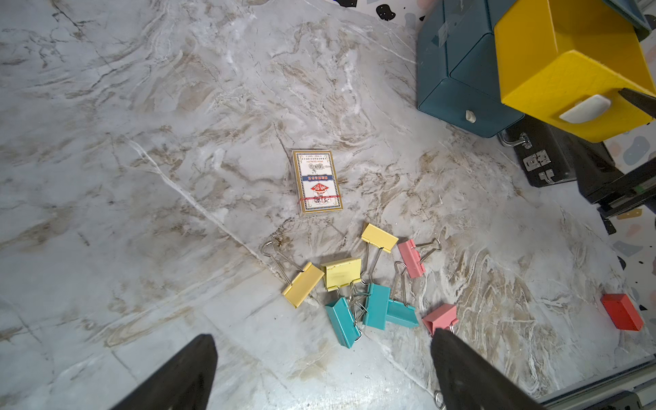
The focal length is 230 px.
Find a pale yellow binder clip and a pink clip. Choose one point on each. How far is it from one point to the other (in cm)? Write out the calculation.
Pale yellow binder clip: at (299, 288), depth ≈ 28.0 cm
Pink clip: at (440, 318), depth ≈ 32.3 cm
Difference in the image plane ≈ 20.1 cm
Depth difference = 32.3 - 28.0 = 4.3 cm
Straight-line distance = √(difference in the image plane² + depth difference²) = √(20.1² + 4.3²) = 20.6 cm
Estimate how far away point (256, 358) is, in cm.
25.5
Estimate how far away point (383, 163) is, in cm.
39.0
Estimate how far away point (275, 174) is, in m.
0.323
